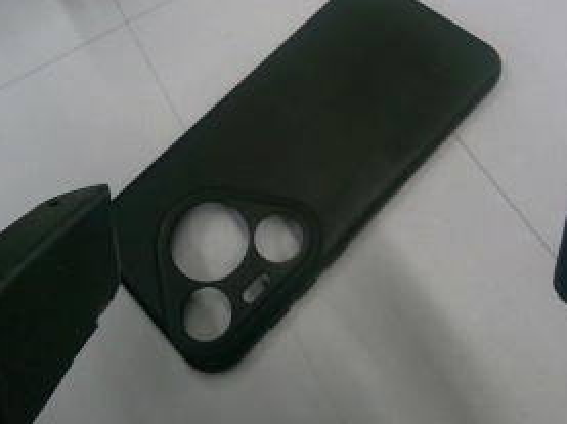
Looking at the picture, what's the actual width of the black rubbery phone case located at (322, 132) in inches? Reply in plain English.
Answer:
The width of the black rubbery phone case located at (322, 132) is 2.9 in.
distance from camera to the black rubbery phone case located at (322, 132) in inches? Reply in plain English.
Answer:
The distance between the lens and the black rubbery phone case located at (322, 132) is 6.7 in.
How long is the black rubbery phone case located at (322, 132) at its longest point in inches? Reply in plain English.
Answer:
The actual length of the black rubbery phone case located at (322, 132) is close to 6.3 in.
